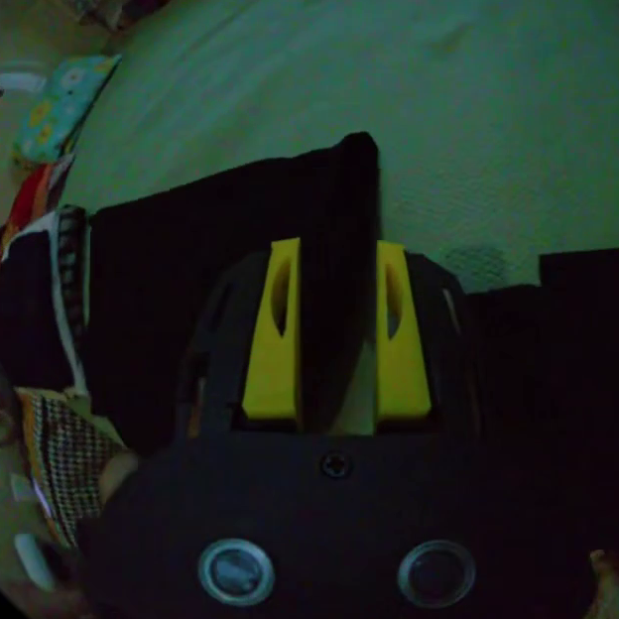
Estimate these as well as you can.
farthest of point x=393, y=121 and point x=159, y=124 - Point x=159, y=124
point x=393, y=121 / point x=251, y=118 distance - 25 cm
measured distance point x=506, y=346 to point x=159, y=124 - 79 cm
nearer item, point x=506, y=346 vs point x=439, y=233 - Point x=506, y=346
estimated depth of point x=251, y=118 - 39 cm
